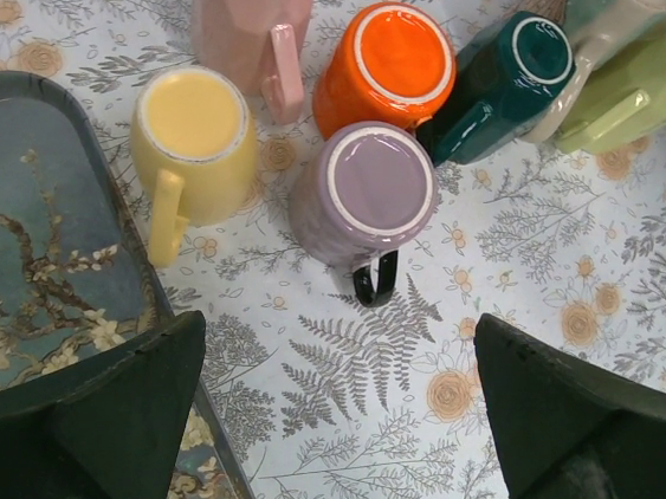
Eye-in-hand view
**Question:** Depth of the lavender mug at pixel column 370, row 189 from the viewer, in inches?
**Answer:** about 11.4 in

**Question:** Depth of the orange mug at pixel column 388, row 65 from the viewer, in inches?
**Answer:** about 12.0 in

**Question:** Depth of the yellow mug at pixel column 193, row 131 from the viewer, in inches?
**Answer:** about 9.7 in

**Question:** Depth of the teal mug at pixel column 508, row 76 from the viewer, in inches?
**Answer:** about 11.9 in

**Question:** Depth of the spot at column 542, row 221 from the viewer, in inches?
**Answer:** about 16.5 in

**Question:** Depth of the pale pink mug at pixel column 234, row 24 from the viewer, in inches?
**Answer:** about 11.3 in

